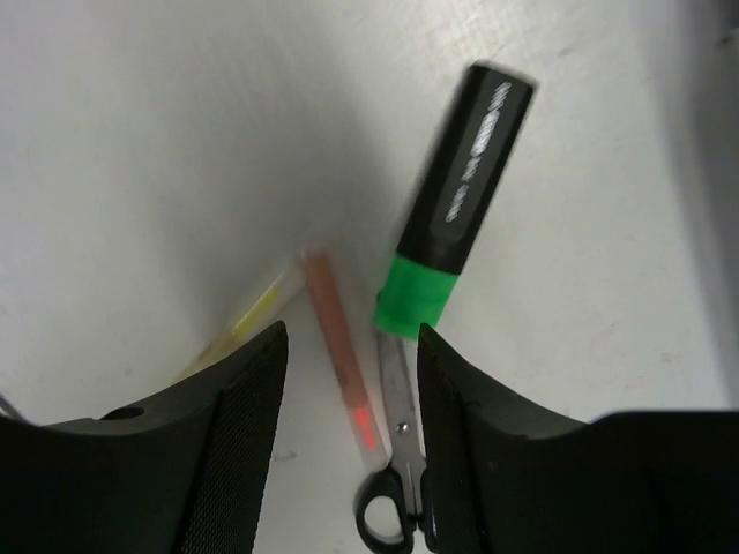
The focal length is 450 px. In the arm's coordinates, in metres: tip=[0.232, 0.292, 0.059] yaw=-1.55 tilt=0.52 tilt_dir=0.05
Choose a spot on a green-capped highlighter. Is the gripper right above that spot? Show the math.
Green-capped highlighter: pixel (493, 98)
Where the gripper would land: (357, 284)
Error right in the picture ≈ 0.047 m
Error up in the picture ≈ 0.074 m
Picture right, in the arm's axes = (cos(yaw), sin(yaw)) = (cos(-1.55), sin(-1.55)) = (0.021, -1.000)
Picture up, in the arm's axes = (-sin(yaw), cos(yaw)) = (1.000, 0.021)
Move = error right × picture right + error up × picture up = 0.047 × (0.021, -1.000) + 0.074 × (1.000, 0.021) = (0.075, -0.045) m
New position = tip + move = (0.232, 0.292) + (0.075, -0.045) = (0.307, 0.247) m
Distance to move = √(0.075² + (-0.045)²) = 0.087 m
Lined up (within 0.02 m)? 0.087 ≥ 0.02, so no
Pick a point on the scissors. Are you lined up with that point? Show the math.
Scissors: pixel (401, 484)
Where the gripper would land: (357, 284)
Error right in the picture ≈ 0.023 m
Error up in the picture ≈ -0.110 m
Picture right, in the arm's axes = (cos(yaw), sin(yaw)) = (cos(-1.55), sin(-1.55)) = (0.021, -1.000)
Picture up, in the arm's axes = (-sin(yaw), cos(yaw)) = (1.000, 0.021)
Move = error right × picture right + error up × picture up = 0.023 × (0.021, -1.000) + (-0.110) × (1.000, 0.021) = (-0.110, -0.025) m
New position = tip + move = (0.232, 0.292) + (-0.110, -0.025) = (0.122, 0.267) m
Distance to move = √((-0.110)² + (-0.025)²) = 0.113 m
Lined up (within 0.02 m)? 0.113 ≥ 0.02, so no
